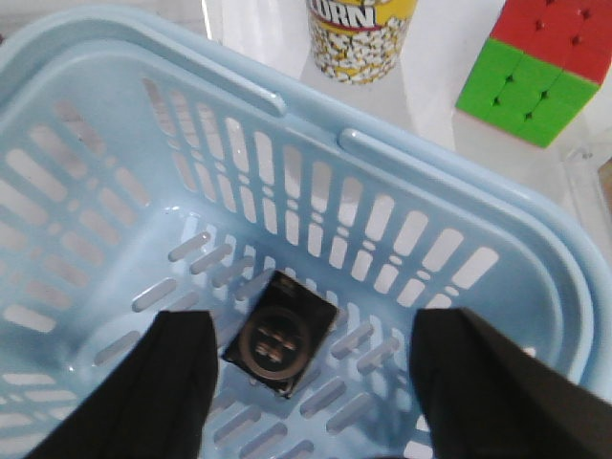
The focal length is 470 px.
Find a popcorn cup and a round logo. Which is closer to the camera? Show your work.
Popcorn cup: pixel (362, 32), depth ≈ 38.4 cm
Round logo: pixel (279, 342), depth ≈ 34.0 cm
Depths: 34.0 < 38.4
Closer to the camera: round logo
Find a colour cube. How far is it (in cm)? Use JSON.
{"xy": [535, 72], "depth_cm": 36.7}
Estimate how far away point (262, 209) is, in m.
0.35
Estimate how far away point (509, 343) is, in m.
0.09
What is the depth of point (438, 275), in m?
0.28
